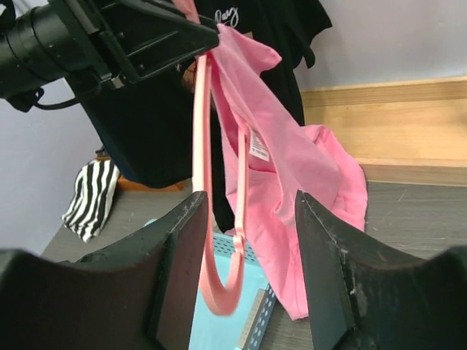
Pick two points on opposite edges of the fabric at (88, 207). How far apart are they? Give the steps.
True size ≈ 20.3 cm
Opposite edges: (78, 235), (106, 160)
Size in the image = sqrt((106 - 78)^2 + (235 - 160)^2) = 80 px
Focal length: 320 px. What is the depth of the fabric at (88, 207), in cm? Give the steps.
Depth = focal length * true size / size in the image = 320 * 20.3 / 80 = 81.2 cm
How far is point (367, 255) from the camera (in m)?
0.07
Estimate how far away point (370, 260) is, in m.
0.07
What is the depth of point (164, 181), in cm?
51.8
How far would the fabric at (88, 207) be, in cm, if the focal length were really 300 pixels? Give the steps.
Depth = focal length * true size / size in the image = 300 * 20.3 / 80 = 76.1 cm
